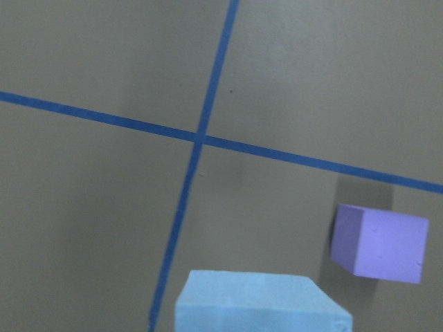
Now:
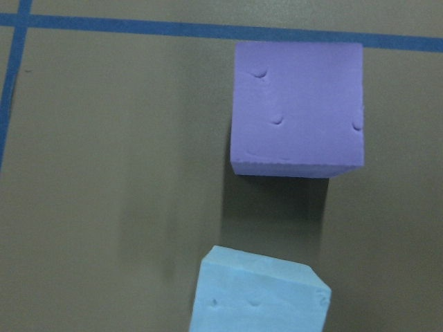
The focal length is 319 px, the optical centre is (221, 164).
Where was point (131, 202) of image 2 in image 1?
[265, 267]
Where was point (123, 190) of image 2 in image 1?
[261, 259]
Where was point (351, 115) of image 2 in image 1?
[417, 257]
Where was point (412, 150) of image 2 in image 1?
[430, 254]
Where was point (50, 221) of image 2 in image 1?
hidden
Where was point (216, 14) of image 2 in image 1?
[329, 153]
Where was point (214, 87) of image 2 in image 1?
[323, 201]
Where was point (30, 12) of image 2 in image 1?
[205, 131]
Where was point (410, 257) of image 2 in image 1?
[419, 314]
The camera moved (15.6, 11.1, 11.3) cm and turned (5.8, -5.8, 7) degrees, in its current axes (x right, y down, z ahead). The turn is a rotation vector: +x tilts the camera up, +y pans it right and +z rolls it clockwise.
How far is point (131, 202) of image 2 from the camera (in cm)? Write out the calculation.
Same point in image 1: (265, 267)
Lens distortion: small
Corrected for the turn = (265, 267) rotated by (-5.8, 5.8, -7) degrees = (316, 298)
Shift in x = 316 - 131 = 185 px
Pixels from centre = 316 - 221 = 95 px
Depth = (focal length · move right - pixels from centre · move ahead) / shift = (319 · 15.6 - 95 · 11.3) / 185 = (4976.4 - 1073.5) / 185 = 3902.9 / 185 = 21.1 cm
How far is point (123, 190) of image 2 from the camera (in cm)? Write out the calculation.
Same point in image 1: (261, 259)
Lens distortion: small
Corrected for the turn = (261, 259) rotated by (-5.8, 5.8, -7) degrees = (310, 290)
Shift in x = 310 - 123 = 187 px
Pixels from centre = 310 - 221 = 89 px
Depth = (focal length · move right - pixels from centre · move ahead) / shift = (319 · 15.6 - 89 · 11.3) / 187 = (4976.4 - 1005.7) / 187 = 3970.7 / 187 = 21.2 cm
